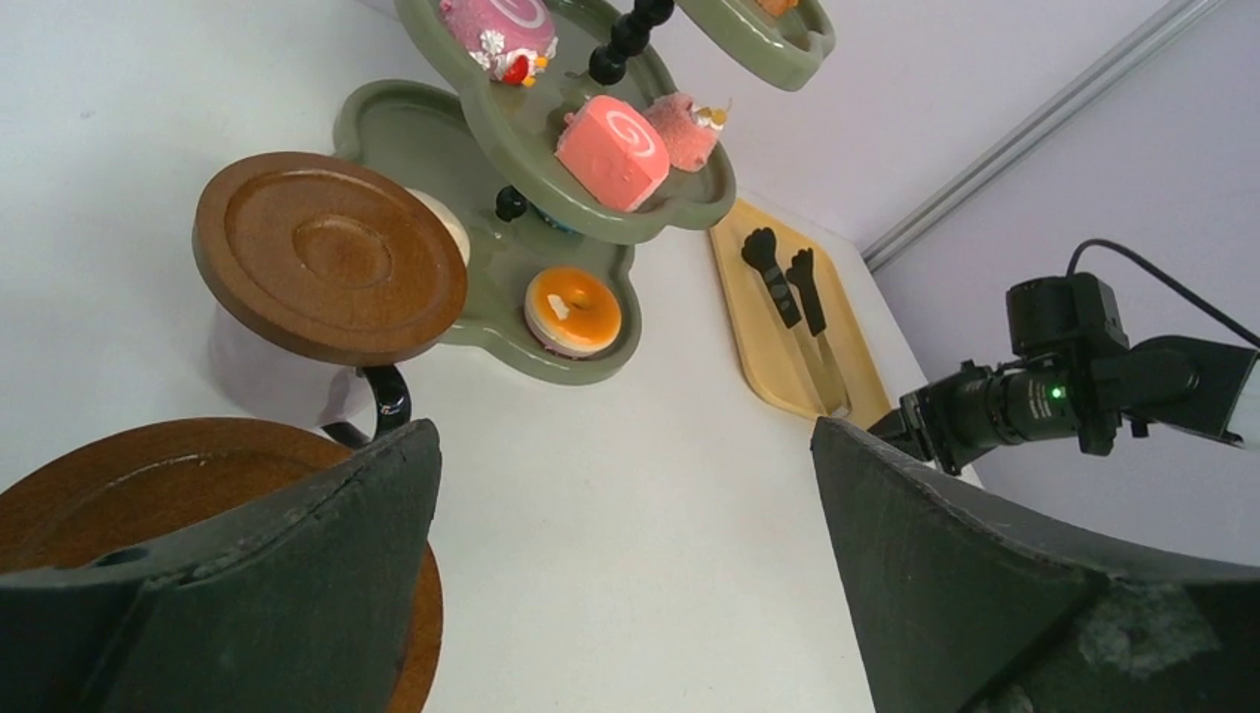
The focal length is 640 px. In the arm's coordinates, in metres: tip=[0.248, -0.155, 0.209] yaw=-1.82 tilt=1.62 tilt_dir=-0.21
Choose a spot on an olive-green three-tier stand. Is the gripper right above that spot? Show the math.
Olive-green three-tier stand: at (474, 125)
Going straight down, the gripper lands at: (352, 667)
Error right in the picture ≈ -0.044 m (measured in the arm's xy plane; from this camera angle, the point appears right of the landing spot)
Error up in the picture ≈ 0.220 m
Picture right, in the arm's axes = (cos(yaw), sin(yaw)) = (cos(-1.82), sin(-1.82)) = (-0.247, -0.969)
Picture up, in the arm's axes = (-sin(yaw), cos(yaw)) = (0.969, -0.247)
Move = error right · picture right + error up · picture up = -0.044 · (-0.247, -0.969) + 0.220 · (0.969, -0.247) = (0.224, -0.012) m
Target = tip + move = (0.248, -0.155) + (0.224, -0.012) = (0.472, -0.167) m
Length of the move = √(0.224² + (-0.012)²) = 0.224 m
Lined up (within 0.02 m)? 0.224 ≥ 0.02, so no
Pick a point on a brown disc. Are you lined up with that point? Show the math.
Brown disc: at (330, 263)
Going straight down, the gripper lands at: (352, 667)
Error right in the picture ≈ -0.075 m
Error up in the picture ≈ 0.123 m
Picture right, in the arm's axes = (cos(yaw), sin(yaw)) = (cos(-1.82), sin(-1.82)) = (-0.247, -0.969)
Picture up, in the arm's axes = (-sin(yaw), cos(yaw)) = (0.969, -0.247)
Move = error right · picture right + error up · picture up = -0.075 · (-0.247, -0.969) + 0.123 · (0.969, -0.247) = (0.138, 0.042) m
Target = tip + move = (0.248, -0.155) + (0.138, 0.042) = (0.386, -0.113) m
Length of the move = √(0.138² + 0.042²) = 0.144 m
Lined up (within 0.02 m)? 0.144 ≥ 0.02, so no
